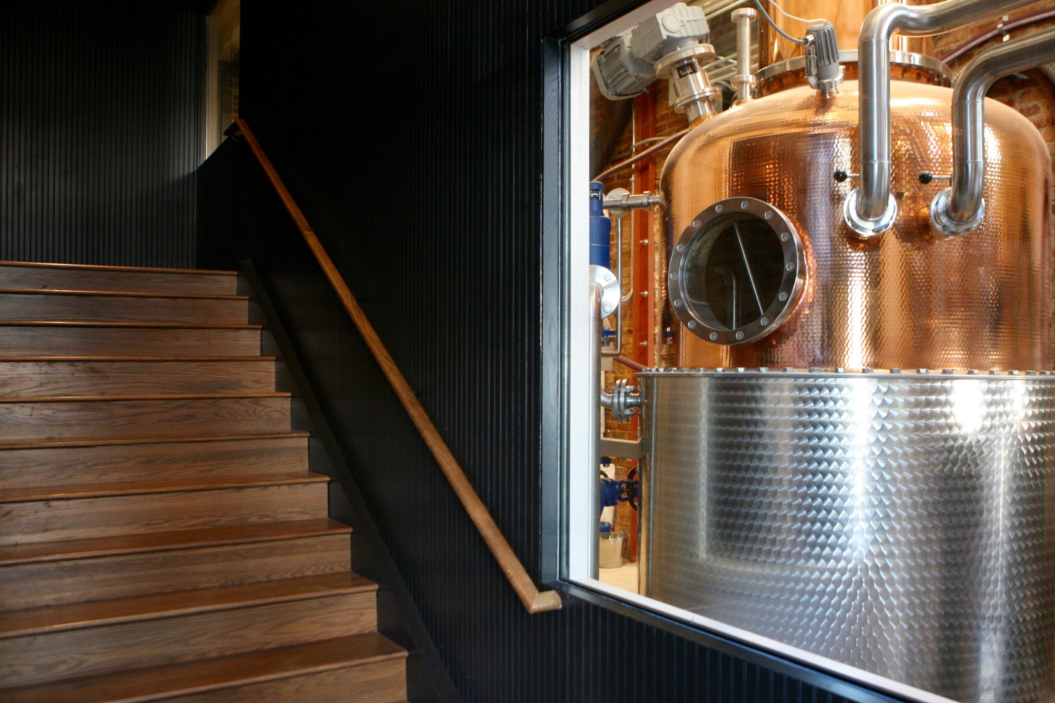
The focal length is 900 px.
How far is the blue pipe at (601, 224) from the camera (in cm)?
279.3
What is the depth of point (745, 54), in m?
2.71
